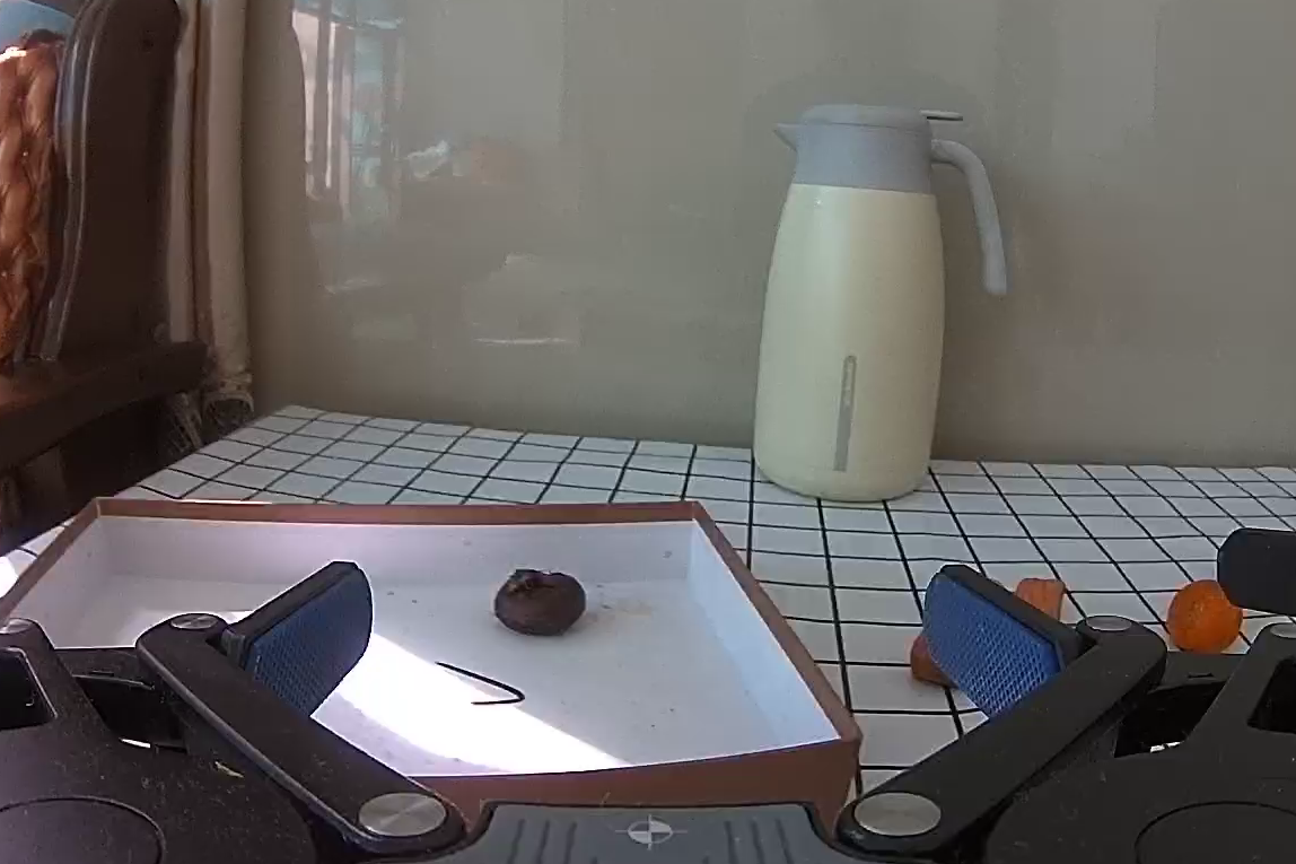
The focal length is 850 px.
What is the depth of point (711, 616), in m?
0.400
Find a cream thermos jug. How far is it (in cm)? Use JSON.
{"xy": [855, 294], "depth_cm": 54.5}
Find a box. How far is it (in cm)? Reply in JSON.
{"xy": [680, 691], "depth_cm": 34.5}
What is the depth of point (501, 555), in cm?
42.5
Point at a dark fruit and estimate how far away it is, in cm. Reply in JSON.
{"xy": [541, 604], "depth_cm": 37.8}
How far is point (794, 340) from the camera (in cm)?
57.0
